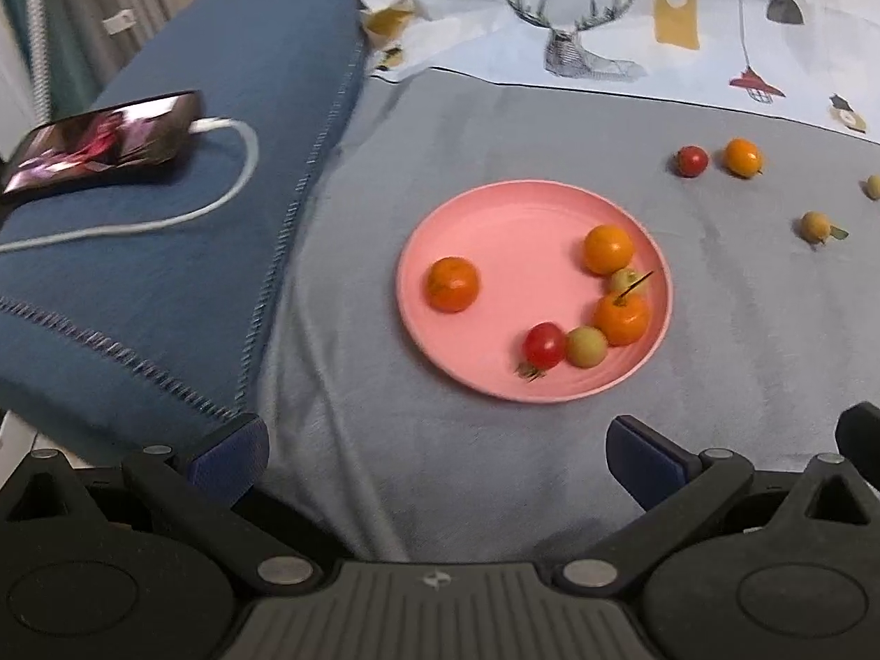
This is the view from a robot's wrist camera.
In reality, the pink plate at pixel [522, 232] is 20.0 centimetres wide.
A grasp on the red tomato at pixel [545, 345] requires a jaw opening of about 3.0 centimetres.
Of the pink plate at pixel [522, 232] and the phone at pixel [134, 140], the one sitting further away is the pink plate.
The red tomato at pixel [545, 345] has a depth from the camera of 33.1 centimetres.
